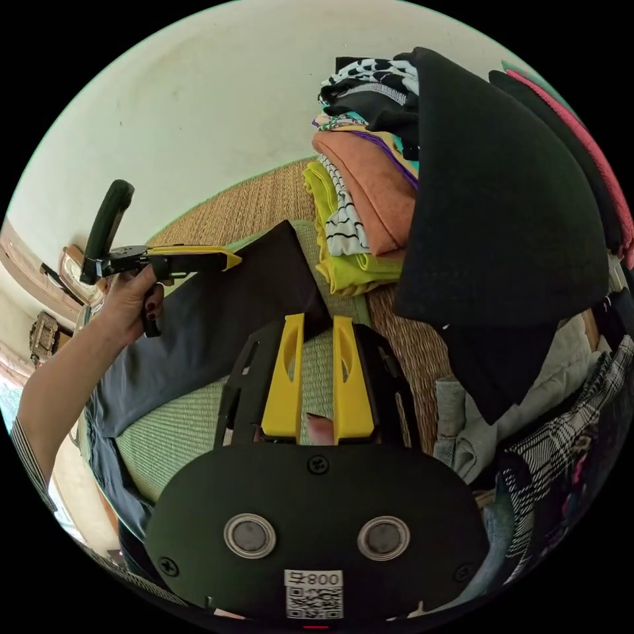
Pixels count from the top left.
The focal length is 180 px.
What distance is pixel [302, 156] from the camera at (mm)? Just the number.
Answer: 316
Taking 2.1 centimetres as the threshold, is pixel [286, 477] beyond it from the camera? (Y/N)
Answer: Y.
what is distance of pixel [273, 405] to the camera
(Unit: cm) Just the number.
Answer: 6.6
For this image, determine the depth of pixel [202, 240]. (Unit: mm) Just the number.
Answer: 299
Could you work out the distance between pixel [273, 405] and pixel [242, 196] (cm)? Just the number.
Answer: 41.5
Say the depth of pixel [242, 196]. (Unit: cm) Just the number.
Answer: 31.7
